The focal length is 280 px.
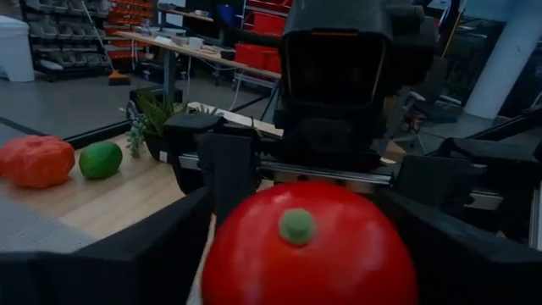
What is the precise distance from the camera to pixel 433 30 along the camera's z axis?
12.5 centimetres

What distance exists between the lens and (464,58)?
4142 mm

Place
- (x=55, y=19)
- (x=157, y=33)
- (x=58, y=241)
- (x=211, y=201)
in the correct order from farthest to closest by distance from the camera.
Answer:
(x=55, y=19) > (x=157, y=33) > (x=58, y=241) > (x=211, y=201)

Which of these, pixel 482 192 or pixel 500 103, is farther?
pixel 500 103

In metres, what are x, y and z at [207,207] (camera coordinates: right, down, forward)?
(-0.024, 0.019, 0.101)

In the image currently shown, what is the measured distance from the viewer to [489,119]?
4235mm

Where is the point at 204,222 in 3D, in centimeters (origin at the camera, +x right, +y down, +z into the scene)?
(-2.4, 2.4, 9.6)

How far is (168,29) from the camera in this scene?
2629 mm

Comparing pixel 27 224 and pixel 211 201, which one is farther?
pixel 27 224

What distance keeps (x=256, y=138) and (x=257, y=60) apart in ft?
6.662

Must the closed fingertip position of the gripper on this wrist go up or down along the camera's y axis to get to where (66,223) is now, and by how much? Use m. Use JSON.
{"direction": "down", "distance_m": 0.060}

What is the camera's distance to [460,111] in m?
4.237

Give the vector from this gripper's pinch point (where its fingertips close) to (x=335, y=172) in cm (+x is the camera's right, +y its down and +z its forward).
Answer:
(2.4, -1.0, 4.0)

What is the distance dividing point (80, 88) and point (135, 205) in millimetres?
3675

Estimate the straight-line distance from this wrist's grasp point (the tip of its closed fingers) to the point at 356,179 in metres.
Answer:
0.049

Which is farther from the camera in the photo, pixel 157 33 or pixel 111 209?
pixel 157 33

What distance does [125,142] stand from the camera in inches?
20.17

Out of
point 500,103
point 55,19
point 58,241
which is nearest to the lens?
point 58,241

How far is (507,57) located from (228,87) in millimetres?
4051

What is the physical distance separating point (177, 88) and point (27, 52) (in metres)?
1.632

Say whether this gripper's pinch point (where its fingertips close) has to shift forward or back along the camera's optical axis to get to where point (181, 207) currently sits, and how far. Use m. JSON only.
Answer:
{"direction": "back", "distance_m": 0.025}

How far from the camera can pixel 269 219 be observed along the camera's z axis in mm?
63

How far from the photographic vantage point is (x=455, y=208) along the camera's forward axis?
12.2cm

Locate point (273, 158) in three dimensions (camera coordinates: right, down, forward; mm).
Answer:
(0, 2, 155)

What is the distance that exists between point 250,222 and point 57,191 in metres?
0.409

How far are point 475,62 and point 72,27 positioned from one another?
18.371 ft

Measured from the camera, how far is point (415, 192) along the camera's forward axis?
11.6 cm
